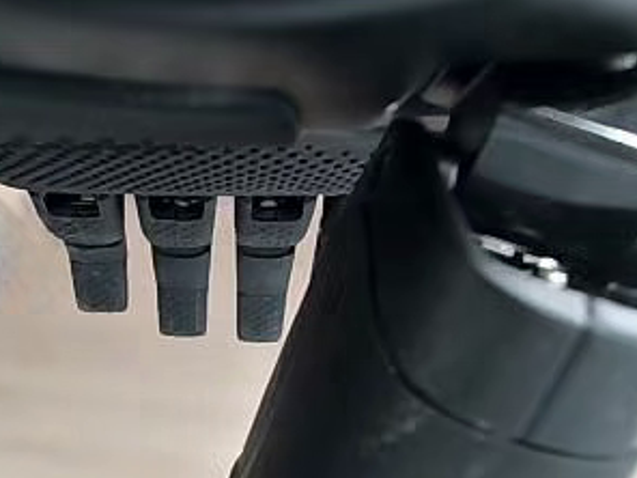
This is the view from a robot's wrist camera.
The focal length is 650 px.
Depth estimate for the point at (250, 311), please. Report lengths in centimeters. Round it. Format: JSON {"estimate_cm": 17}
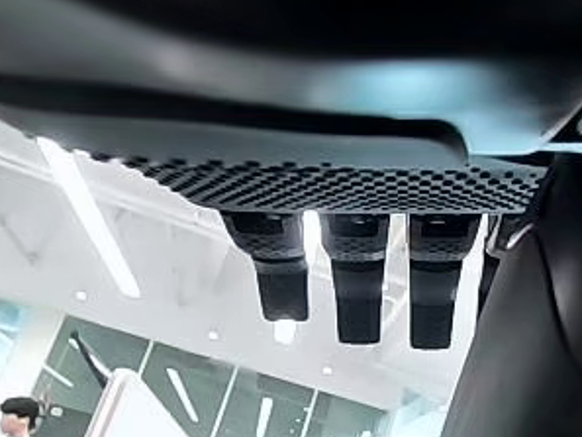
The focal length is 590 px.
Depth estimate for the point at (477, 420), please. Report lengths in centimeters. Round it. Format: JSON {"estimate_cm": 7}
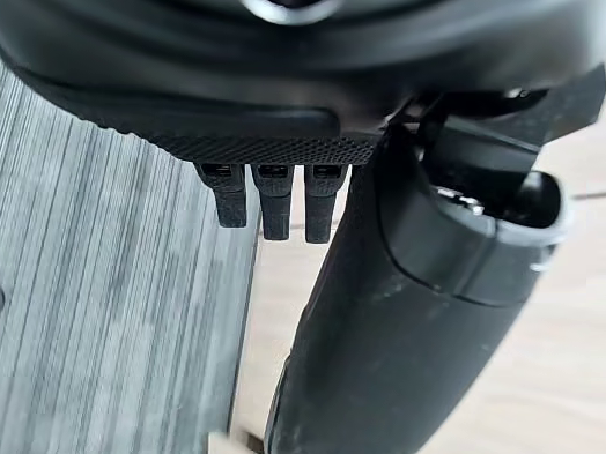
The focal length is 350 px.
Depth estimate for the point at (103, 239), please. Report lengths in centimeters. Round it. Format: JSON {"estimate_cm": 61}
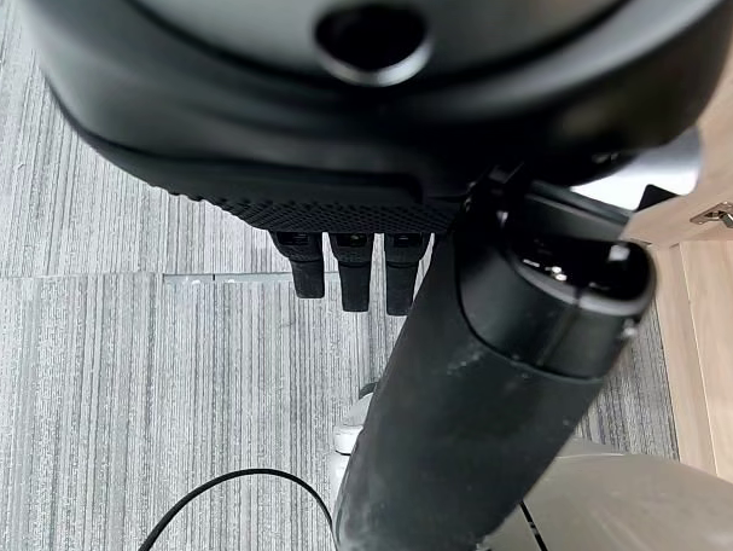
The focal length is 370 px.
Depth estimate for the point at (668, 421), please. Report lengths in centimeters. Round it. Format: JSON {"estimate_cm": 55}
